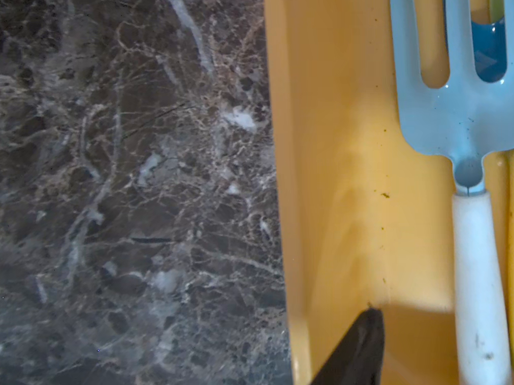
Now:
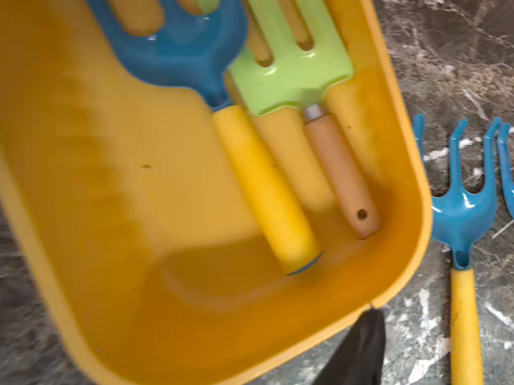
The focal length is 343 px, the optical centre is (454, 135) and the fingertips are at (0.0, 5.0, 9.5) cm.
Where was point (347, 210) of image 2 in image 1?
out of view
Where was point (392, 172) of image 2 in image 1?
out of view
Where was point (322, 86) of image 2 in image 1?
out of view
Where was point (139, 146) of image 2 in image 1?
[385, 170]
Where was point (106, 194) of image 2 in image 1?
[351, 221]
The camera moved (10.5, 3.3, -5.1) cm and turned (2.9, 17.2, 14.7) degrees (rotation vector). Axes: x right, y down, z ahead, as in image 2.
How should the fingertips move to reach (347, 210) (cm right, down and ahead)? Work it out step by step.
Match in image 1: out of view, so can't triangulate
Depth ≈ 22.3 cm
Right of the camera ≈ -7.0 cm
Down from the camera ≈ 4.6 cm
From the fingertips = (right, down, depth) - fingertips = (-7.0, 4.6, 22.3) - (0.0, 5.0, 9.5) = (-7.0, -0.4, 12.8) cm
Would the fingertips close on that exact spot? no
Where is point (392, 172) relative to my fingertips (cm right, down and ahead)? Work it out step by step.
Match in image 1: out of view, so can't triangulate
Depth ≈ 23.2 cm
Right of the camera ≈ -4.2 cm
Down from the camera ≈ 2.3 cm
From the fingertips = (right, down, depth) - fingertips = (-4.2, 2.3, 23.2) - (0.0, 5.0, 9.5) = (-4.2, -2.7, 13.7) cm
Would the fingertips close on that exact spot? no
